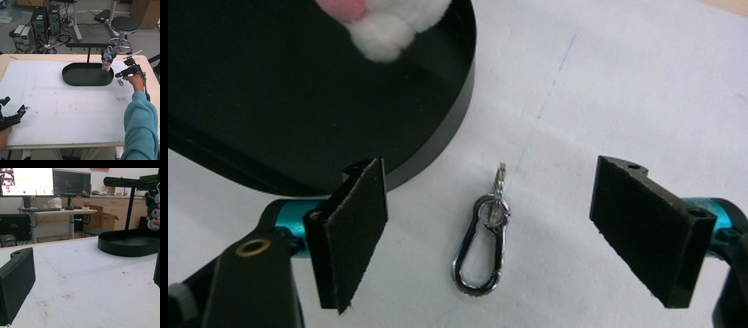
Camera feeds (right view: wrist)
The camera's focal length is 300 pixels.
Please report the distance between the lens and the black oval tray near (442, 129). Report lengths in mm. 136 mm.
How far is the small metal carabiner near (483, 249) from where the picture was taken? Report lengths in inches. 5.8 in.
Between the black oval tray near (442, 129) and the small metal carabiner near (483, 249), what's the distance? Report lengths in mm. 62 mm.
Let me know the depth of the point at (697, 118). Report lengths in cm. 15.8 cm.
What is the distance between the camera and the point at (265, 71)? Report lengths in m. 0.176 m.
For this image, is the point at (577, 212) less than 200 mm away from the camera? Yes.
